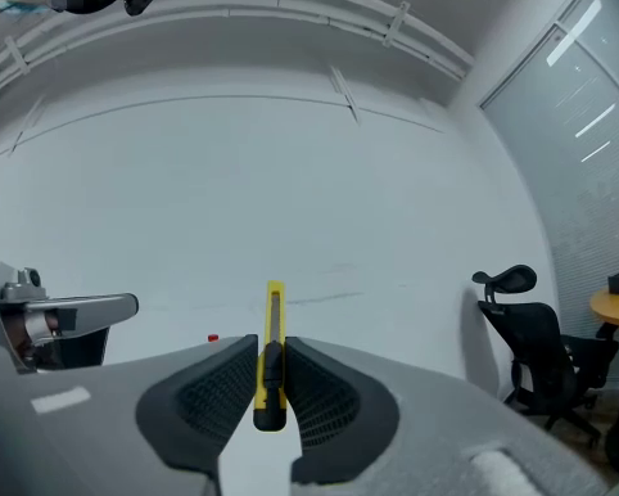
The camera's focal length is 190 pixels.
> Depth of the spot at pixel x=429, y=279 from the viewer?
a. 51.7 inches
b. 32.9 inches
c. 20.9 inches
b
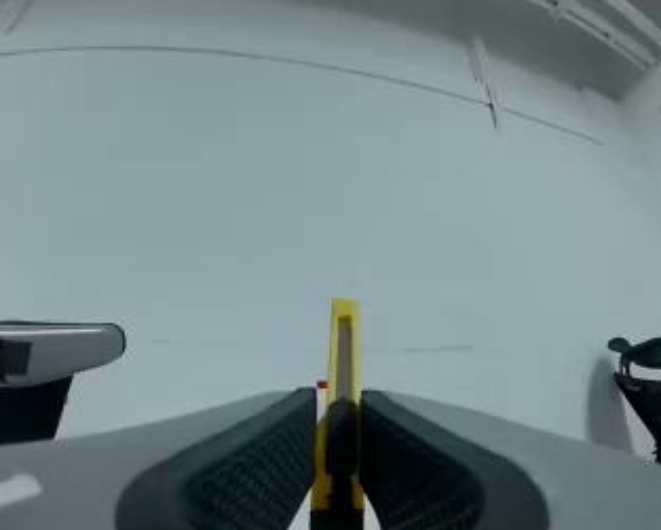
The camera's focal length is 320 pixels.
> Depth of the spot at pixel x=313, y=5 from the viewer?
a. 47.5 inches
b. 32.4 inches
a
